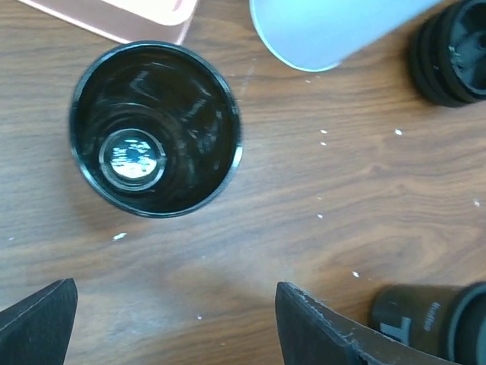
- the plain black cup at (155, 123) L/R: left
- the plain black cup at (155, 123) depth estimate (mm): 263
